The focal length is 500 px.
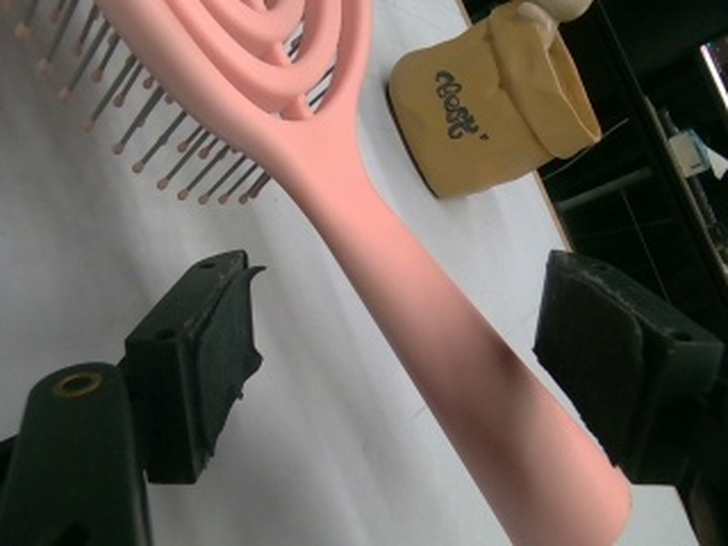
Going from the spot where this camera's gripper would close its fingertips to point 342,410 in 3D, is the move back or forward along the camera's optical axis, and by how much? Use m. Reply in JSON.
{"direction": "forward", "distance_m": 0.041}

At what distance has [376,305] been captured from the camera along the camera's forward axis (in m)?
0.10

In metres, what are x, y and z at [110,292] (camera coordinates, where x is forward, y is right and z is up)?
(0.110, -0.057, -0.004)

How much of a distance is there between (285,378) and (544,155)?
0.546 ft

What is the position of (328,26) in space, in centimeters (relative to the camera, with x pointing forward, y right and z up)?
(10.0, -0.7, 5.0)

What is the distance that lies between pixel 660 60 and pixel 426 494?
5.200 ft

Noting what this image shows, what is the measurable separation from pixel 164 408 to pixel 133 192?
0.253 feet

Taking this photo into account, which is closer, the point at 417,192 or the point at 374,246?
the point at 374,246

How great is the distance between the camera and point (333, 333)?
0.16 m

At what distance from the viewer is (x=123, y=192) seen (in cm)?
12.1

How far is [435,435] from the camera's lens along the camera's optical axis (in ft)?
0.61

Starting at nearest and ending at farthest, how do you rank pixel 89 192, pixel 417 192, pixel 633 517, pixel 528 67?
pixel 89 192 < pixel 528 67 < pixel 417 192 < pixel 633 517

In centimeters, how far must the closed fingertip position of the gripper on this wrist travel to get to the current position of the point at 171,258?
5.9

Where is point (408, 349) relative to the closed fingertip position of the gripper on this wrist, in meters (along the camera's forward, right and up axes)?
(-0.012, 0.002, -0.009)

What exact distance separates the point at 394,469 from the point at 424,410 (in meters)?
0.03

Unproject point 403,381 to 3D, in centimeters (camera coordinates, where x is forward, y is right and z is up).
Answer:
(18.2, 1.5, -4.0)

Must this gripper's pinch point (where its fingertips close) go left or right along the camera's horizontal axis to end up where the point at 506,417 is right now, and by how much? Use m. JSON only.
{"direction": "right", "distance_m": 0.021}

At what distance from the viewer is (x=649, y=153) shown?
1.01 metres

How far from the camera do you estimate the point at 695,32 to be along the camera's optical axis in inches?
51.92

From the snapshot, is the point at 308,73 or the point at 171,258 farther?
the point at 171,258

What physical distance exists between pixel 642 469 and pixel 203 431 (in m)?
0.06

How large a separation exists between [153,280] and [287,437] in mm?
55

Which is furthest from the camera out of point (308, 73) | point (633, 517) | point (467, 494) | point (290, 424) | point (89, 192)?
point (633, 517)

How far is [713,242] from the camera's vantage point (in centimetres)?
108.2

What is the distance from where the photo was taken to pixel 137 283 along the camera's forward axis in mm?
116

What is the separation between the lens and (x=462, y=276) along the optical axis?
24.7 centimetres

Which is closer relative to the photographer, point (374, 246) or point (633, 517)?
point (374, 246)
